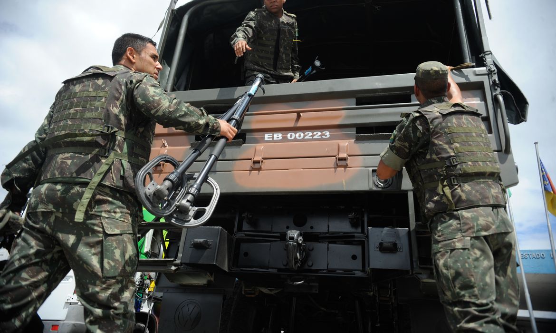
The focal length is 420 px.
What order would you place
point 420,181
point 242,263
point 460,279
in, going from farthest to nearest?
point 242,263
point 420,181
point 460,279

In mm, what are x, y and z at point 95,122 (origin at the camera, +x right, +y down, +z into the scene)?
(-889, -211, 2039)

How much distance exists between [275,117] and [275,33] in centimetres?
125

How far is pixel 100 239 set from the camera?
1868mm

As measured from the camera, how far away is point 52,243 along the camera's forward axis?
1.92 meters

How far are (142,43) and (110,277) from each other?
4.62 ft

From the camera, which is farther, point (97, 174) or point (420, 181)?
point (420, 181)

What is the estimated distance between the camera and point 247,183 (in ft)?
9.22

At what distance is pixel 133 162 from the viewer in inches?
83.5

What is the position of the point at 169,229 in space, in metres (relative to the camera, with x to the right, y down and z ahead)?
(-0.69, 0.40, 2.68)

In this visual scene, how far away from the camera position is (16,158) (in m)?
2.17

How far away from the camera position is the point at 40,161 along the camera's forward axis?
2.21m

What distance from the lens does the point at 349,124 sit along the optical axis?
2.82m

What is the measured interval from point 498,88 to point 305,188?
4.54ft

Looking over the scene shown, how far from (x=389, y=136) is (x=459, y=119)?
527mm

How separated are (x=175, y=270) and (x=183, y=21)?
2.29 metres

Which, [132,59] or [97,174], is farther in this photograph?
[132,59]

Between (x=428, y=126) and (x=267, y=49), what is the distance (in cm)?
209

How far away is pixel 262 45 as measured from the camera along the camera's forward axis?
391cm

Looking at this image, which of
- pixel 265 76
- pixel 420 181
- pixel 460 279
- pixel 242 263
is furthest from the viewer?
pixel 265 76

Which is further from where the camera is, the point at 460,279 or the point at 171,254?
the point at 171,254

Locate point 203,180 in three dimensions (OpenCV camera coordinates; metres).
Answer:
(-0.40, 0.07, 2.23)

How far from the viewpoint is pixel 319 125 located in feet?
9.47
